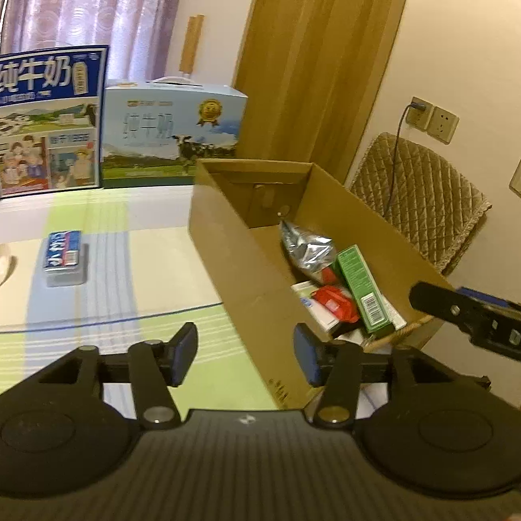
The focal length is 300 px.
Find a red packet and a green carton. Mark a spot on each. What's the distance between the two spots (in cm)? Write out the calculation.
Red packet: at (334, 303), depth ≈ 33.5 cm
Green carton: at (362, 289), depth ≈ 34.3 cm
Gap across the image ≈ 4.1 cm
Depth gap = 34.3 - 33.5 = 0.8 cm
Distance = √(gap across the image² + depth gap²) = √(4.1² + 0.8²) = 4.2 cm
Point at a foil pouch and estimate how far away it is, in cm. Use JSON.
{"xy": [305, 249], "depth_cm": 43.3}
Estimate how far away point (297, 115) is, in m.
0.761
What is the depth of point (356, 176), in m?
0.889
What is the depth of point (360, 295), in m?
0.341
